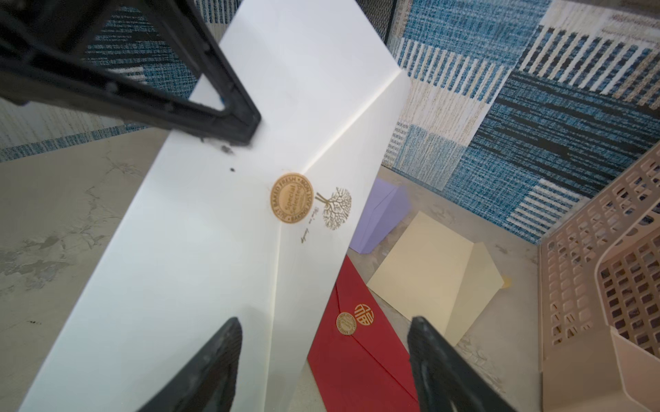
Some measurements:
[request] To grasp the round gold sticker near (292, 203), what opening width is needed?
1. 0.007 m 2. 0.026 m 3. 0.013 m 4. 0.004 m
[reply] 2.
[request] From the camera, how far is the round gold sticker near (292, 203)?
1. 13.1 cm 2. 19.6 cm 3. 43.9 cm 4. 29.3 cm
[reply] 1.
